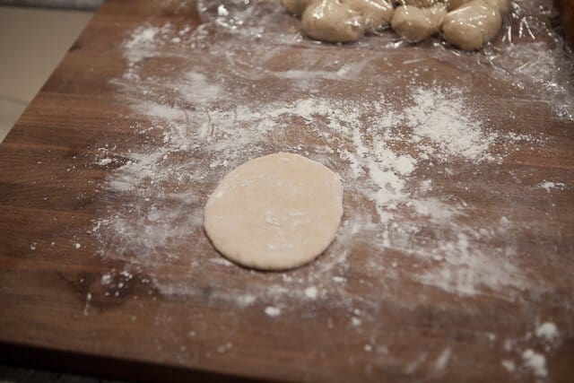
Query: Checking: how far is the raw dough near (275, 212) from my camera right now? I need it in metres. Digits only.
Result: 0.59
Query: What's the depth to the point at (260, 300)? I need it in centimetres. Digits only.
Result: 55
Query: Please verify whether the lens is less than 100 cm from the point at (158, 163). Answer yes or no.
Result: Yes
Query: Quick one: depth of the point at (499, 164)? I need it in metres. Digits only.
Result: 0.62
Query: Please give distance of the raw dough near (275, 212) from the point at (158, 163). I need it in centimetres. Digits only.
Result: 13
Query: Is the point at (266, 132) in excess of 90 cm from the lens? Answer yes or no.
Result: No
